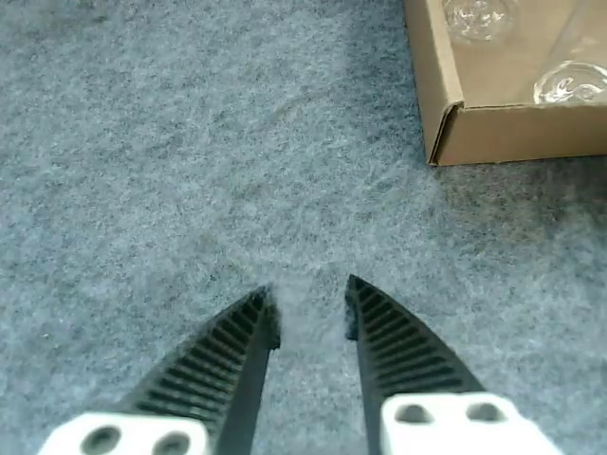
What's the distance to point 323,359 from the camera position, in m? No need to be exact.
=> 0.15 metres.
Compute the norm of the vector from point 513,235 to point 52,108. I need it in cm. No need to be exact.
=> 22 centimetres.
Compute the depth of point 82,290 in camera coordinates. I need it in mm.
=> 173 millimetres.
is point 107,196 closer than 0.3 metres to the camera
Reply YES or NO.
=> YES.
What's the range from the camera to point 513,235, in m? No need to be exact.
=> 0.16 metres.
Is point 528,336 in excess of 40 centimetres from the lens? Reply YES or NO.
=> NO.
